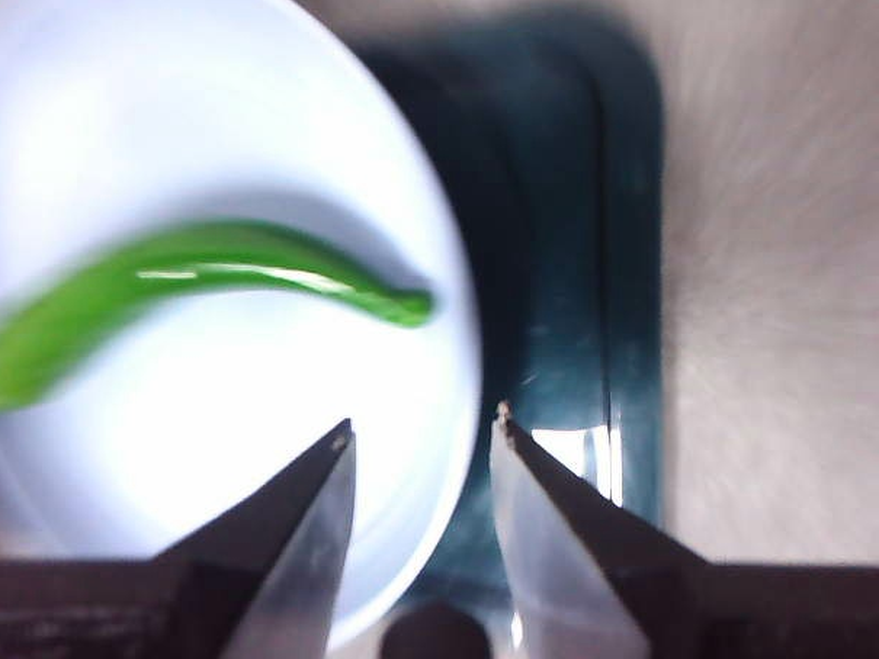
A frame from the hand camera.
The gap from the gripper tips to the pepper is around 0.144 m.
